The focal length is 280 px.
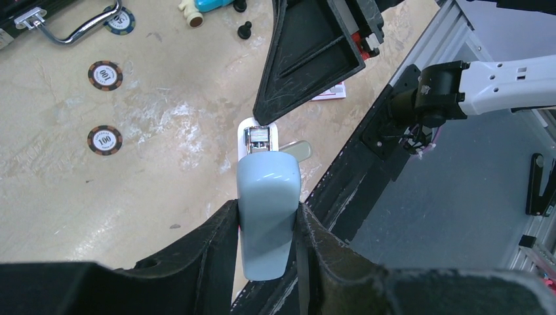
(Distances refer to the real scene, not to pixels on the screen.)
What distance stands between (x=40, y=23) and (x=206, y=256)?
0.40 metres

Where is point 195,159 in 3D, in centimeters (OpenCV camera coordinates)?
(-12.7, -0.1, 41.1)

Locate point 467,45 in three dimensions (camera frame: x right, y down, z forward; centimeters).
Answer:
(41.4, -25.5, 62.2)

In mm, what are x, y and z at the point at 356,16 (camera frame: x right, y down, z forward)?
(48, -94, 184)

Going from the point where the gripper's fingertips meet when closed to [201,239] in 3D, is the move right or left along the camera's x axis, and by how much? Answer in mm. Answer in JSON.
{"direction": "left", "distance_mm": 18}

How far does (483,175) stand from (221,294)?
28.00 inches

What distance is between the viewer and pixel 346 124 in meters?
0.51

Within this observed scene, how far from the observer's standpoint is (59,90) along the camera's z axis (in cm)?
35.3

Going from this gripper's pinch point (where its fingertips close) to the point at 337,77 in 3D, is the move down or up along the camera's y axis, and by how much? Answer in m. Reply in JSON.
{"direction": "up", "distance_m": 0.079}

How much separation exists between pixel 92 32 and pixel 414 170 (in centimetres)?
57.5

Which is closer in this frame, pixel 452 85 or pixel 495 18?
pixel 452 85

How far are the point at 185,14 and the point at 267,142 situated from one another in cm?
32.8

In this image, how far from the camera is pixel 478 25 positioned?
615 mm

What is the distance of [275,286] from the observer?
0.45 meters

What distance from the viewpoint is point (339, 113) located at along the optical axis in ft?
1.65

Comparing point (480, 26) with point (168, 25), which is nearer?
point (168, 25)

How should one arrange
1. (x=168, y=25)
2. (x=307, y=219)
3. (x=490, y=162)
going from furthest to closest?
(x=490, y=162)
(x=168, y=25)
(x=307, y=219)

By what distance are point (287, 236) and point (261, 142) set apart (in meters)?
0.06

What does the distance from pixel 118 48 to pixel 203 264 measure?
0.41 metres

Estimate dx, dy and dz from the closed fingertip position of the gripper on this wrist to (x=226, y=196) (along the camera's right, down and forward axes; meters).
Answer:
(-0.076, 0.031, 0.278)

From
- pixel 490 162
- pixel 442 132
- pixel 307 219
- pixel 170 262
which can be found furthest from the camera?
pixel 490 162

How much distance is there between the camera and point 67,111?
355 mm

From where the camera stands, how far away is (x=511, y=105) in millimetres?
366

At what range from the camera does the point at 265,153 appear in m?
0.12

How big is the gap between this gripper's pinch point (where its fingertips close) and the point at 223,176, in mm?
289

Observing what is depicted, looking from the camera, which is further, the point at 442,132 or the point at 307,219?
the point at 442,132

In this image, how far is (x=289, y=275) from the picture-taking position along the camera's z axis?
454 mm
